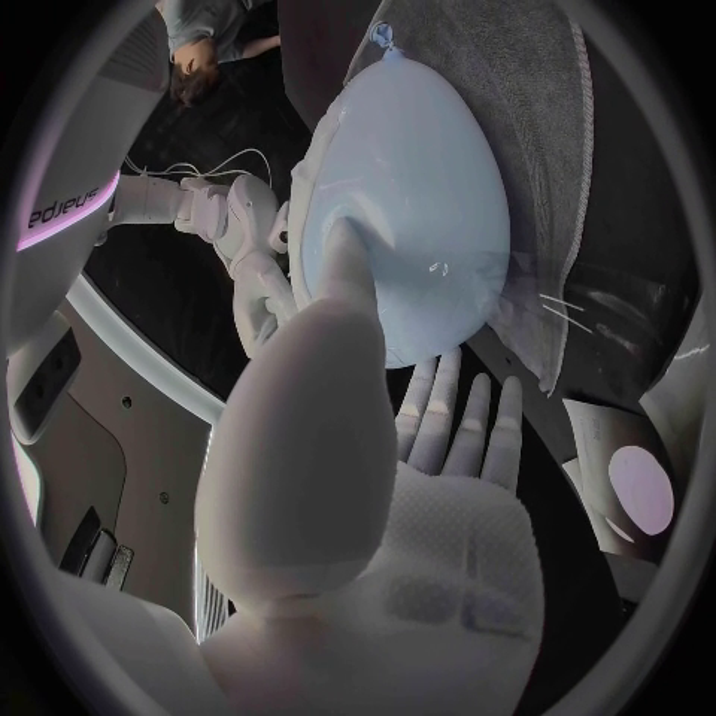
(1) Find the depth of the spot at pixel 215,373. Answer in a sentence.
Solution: The camera sees the spot at pixel 215,373 at a depth of 138.1 centimetres.
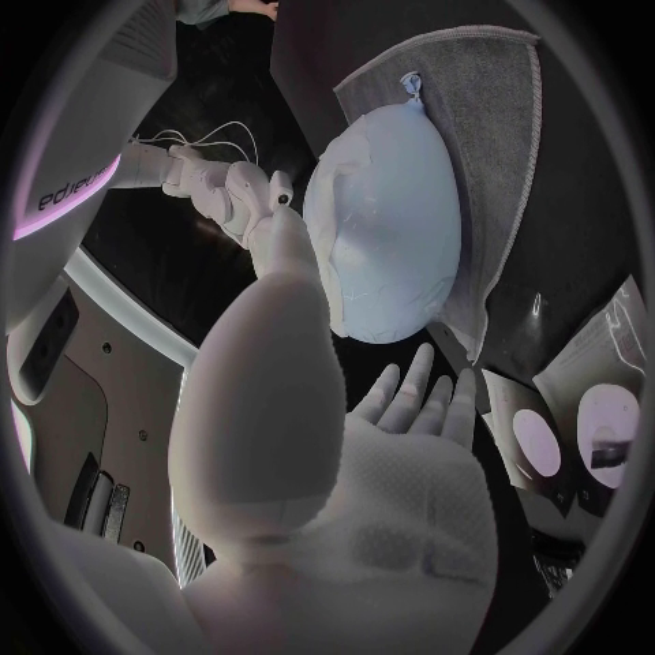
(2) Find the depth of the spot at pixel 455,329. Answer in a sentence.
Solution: The camera sees the spot at pixel 455,329 at a depth of 26.2 centimetres.
